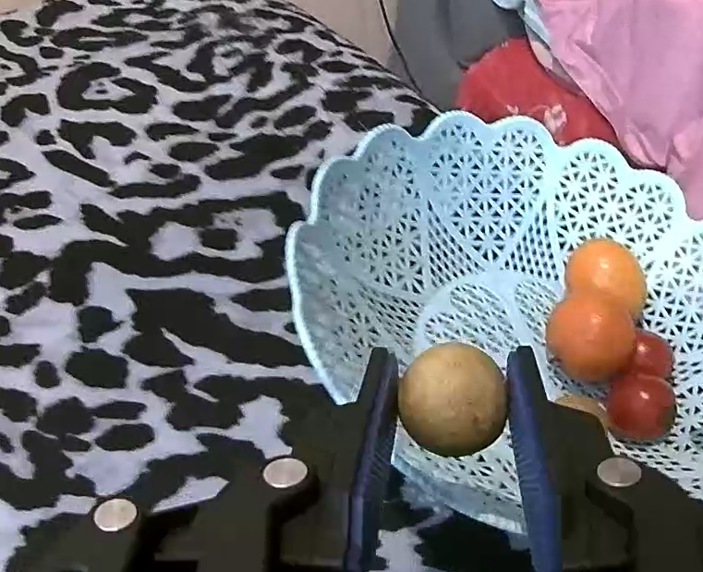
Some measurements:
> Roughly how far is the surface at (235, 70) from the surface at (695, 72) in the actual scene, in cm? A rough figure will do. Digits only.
82
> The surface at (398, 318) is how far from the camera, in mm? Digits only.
248
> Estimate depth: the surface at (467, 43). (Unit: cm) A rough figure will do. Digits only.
128
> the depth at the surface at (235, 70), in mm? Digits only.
375
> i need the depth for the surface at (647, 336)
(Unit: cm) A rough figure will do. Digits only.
23
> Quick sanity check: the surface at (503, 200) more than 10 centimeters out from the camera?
yes
